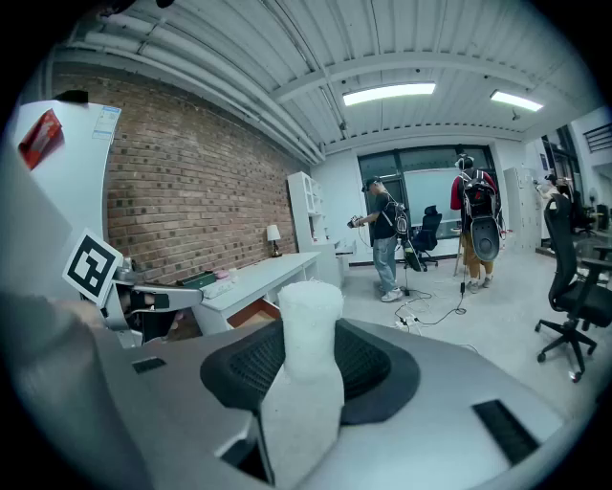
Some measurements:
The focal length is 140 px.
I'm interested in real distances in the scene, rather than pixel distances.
what is distance between the spot at (213, 189) and the spot at (301, 255)
Tell me briefly.
Answer:
I'd say 117 centimetres.
what is distance between the spot at (412, 183) and the spot at (392, 258)
Tell me briefly.
Answer:
I'd say 235 centimetres.
what is distance between the spot at (229, 245) and the spot at (276, 135)
Tell me briefly.
Answer:
I'd say 184 centimetres.
Depth comparison between the spot at (229, 245) and the spot at (412, 183): which is farther? Tell me briefly.
Answer:
Probably the spot at (412, 183).
The spot at (301, 255) is less than 100 centimetres from camera, true?
Answer:
no
So how far away from us is the spot at (213, 189) in this picture? Tell me briefly.
Answer:
The depth is 117 centimetres.
